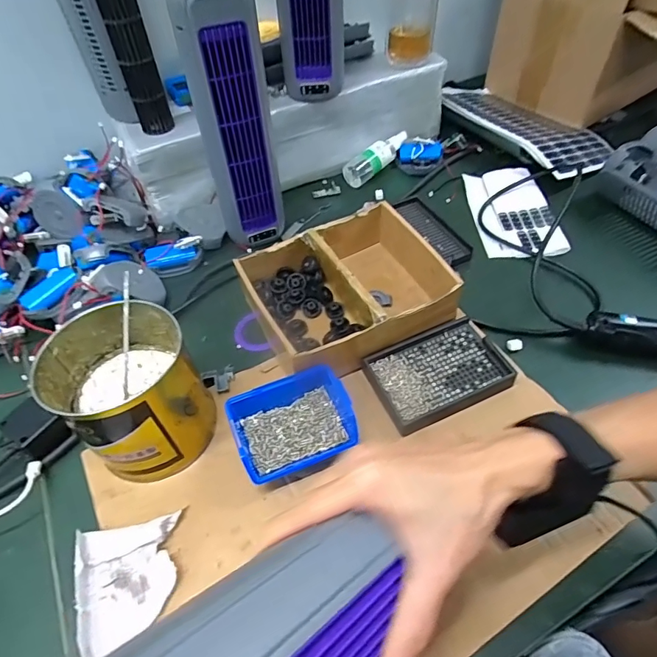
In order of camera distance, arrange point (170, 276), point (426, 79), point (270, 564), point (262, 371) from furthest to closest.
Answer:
point (426, 79) > point (170, 276) > point (262, 371) > point (270, 564)

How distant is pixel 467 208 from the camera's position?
2.232ft

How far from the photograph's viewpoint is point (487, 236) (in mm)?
642

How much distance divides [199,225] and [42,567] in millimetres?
431

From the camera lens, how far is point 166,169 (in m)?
0.63

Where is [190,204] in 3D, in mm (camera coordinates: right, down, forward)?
(-200, -180, 666)

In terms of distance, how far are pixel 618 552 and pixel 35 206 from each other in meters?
0.75

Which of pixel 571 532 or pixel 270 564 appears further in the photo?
pixel 571 532

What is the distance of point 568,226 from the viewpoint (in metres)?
0.64

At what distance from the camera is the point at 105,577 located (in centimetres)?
38.0

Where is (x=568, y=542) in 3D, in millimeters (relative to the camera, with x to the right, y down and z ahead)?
(205, 183, 392)

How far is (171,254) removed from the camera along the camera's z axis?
604 mm

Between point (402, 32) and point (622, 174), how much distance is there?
389 mm

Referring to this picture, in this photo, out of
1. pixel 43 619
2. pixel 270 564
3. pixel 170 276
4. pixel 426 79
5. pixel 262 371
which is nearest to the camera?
pixel 270 564

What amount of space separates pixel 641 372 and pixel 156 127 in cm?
67.0

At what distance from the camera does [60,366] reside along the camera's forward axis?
0.41 meters

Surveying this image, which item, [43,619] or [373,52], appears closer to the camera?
[43,619]

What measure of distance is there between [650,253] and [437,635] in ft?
1.84

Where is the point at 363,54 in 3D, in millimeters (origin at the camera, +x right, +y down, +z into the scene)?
(56, -442, 740)

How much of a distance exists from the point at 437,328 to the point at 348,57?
1.666 feet

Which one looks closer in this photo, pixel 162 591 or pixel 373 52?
pixel 162 591

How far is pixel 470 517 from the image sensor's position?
25.0cm

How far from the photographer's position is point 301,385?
0.46 meters
